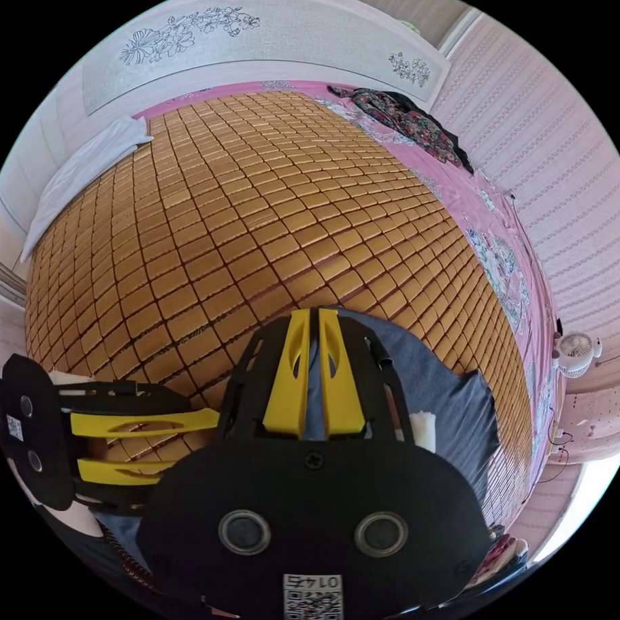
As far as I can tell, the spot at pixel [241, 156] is 307 mm from the camera.
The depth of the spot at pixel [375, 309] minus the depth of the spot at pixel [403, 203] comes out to -101 mm.
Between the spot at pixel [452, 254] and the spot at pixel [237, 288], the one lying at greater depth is the spot at pixel [452, 254].
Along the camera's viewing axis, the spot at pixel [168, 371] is 186 mm out.
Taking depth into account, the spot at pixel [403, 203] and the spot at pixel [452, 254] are 174 mm apart.
